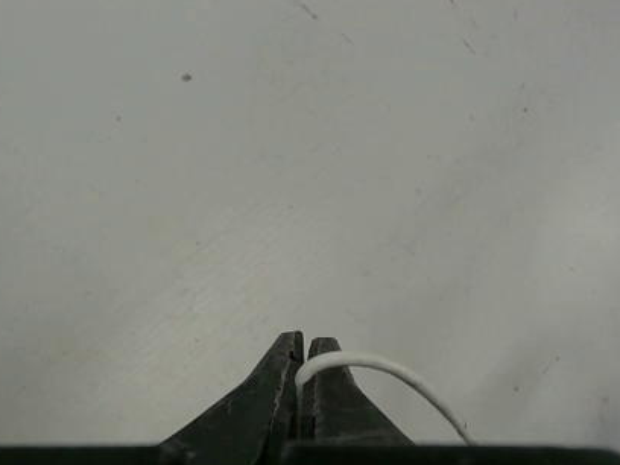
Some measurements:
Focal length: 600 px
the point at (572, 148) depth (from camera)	489 millimetres
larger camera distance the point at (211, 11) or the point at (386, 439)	The point at (211, 11)
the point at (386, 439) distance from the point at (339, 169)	357 millimetres
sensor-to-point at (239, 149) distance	416 millimetres
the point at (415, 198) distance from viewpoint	437 millimetres
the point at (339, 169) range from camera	430 millimetres
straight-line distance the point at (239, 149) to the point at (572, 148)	274 millimetres
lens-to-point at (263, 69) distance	441 millimetres
